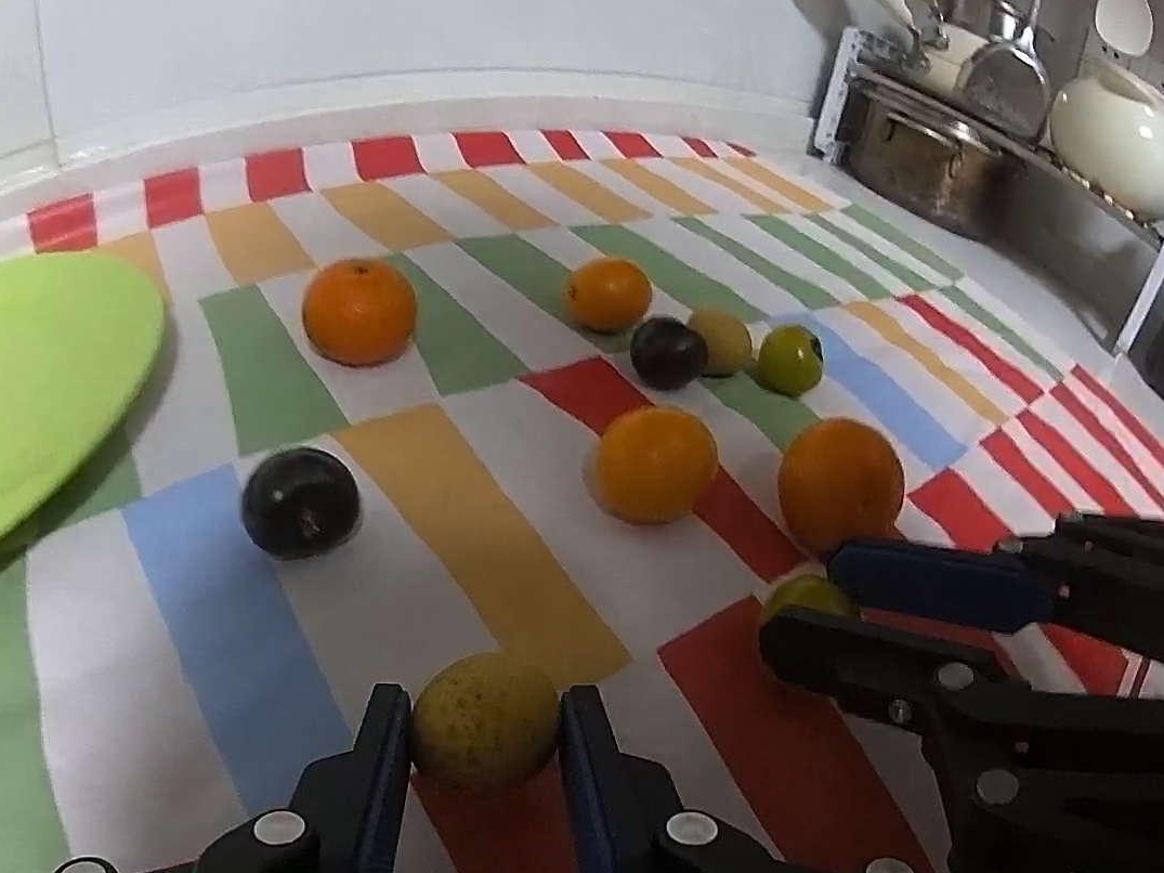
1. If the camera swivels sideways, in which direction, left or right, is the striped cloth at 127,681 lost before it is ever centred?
right
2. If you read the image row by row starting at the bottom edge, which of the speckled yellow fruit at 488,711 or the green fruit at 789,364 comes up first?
the speckled yellow fruit
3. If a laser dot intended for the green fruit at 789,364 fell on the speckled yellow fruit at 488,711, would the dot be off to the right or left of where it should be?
left
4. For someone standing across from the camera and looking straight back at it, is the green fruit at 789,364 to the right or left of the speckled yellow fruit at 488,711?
left
